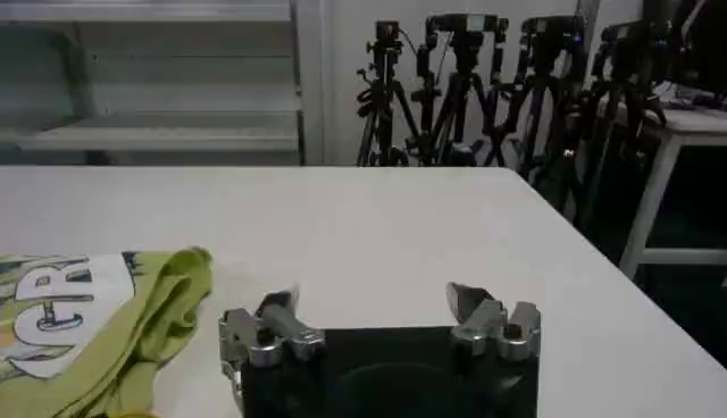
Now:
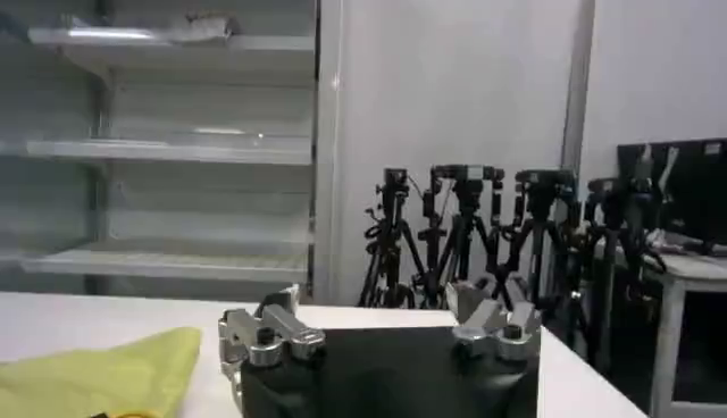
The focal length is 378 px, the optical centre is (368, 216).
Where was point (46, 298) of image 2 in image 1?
[42, 171]
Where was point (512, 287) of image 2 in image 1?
[508, 150]
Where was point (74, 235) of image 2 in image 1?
[61, 112]
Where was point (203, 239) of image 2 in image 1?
[194, 111]
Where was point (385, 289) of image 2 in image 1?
[379, 153]
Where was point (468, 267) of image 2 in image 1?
[463, 129]
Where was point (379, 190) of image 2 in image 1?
[370, 47]
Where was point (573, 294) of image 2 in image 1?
[566, 152]
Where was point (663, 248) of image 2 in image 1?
[671, 103]
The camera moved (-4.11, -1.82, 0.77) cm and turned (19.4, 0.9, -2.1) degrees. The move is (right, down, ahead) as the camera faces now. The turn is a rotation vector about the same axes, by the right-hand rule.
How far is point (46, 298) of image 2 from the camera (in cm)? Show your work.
Match in image 1: (42, 171)
Lens distortion: small
With the camera's turn undone = (42, 171) rotated by (-19.4, -0.9, 2.1) degrees = (27, 288)
Disparity in x = 27 - 46 = -19 px
Pixels from centre = 27 - 368 = -341 px
Depth = (focal length * move right - pixels from centre * move ahead) / disparity = (378 * (-4.11) - (-341) * 0.77) / (-19) = (-1553.58 - (-262.57)) / (-19) = -1291.01 / (-19) = 67.9 cm
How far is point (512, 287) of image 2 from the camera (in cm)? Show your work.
Match in image 1: (508, 150)
Lens distortion: small
With the camera's turn undone = (508, 150) rotated by (-19.4, -0.9, 2.1) degrees = (501, 284)
Disparity in x = 501 - 512 = -11 px
Pixels from centre = 501 - 368 = 133 px
Depth = (focal length * move right - pixels from centre * move ahead) / disparity = (378 * (-4.11) - 133 * 0.77) / (-11) = (-1553.58 - 102.41) / (-11) = -1655.99 / (-11) = 150.5 cm
